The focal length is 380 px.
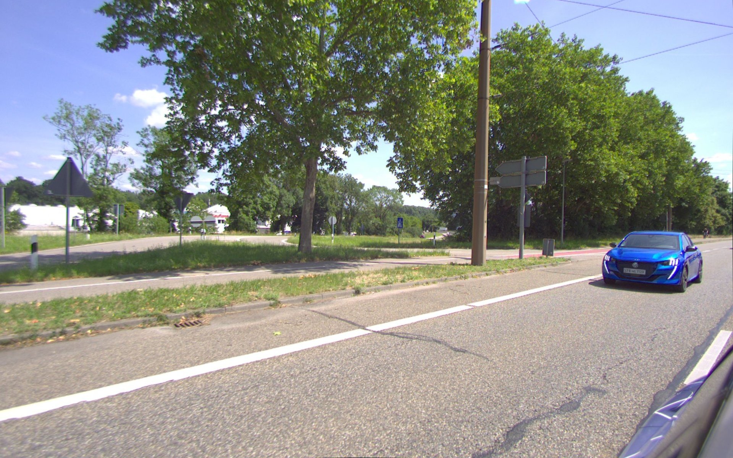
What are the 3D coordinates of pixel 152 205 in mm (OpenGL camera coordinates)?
(-27675, 2428, -50106)

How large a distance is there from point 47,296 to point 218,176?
32.3 ft

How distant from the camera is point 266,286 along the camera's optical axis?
814cm

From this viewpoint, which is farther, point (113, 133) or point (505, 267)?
point (113, 133)

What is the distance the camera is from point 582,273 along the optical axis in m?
12.2

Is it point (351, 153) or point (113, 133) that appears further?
point (113, 133)

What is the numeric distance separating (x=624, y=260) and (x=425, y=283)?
5.08m

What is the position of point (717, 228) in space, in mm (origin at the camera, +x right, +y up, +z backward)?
(67994, -593, -72478)

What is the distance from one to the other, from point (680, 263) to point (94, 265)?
576 inches

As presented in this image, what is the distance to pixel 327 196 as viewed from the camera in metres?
79.2

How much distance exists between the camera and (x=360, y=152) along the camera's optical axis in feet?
64.7

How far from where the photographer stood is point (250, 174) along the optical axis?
2026 cm

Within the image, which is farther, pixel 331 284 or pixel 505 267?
pixel 505 267

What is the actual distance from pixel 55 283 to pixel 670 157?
54.9 m

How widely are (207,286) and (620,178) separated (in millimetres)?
30129

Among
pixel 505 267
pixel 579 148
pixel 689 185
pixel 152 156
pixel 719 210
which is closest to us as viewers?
pixel 505 267

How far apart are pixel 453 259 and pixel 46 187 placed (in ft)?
45.1

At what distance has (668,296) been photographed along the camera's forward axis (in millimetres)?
8267

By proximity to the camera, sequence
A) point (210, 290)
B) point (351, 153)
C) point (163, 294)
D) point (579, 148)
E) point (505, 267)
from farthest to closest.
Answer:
point (579, 148), point (351, 153), point (505, 267), point (210, 290), point (163, 294)

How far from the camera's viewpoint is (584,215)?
134 feet

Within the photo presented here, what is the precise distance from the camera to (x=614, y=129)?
28.9 meters

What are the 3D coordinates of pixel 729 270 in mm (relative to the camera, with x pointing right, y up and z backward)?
(13459, -1596, -13876)

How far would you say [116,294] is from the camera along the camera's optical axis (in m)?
6.80
